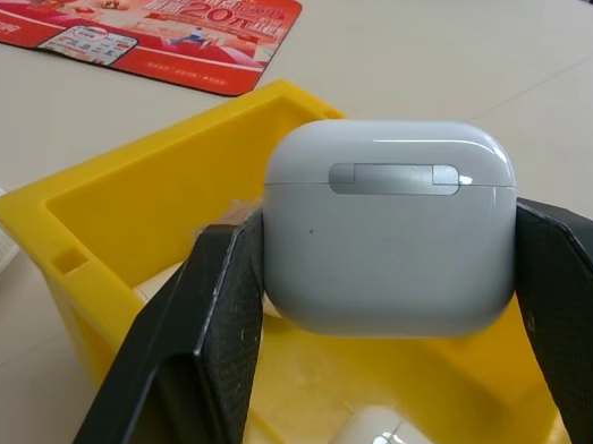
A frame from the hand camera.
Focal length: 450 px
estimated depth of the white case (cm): 8.8
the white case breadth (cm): 5.1
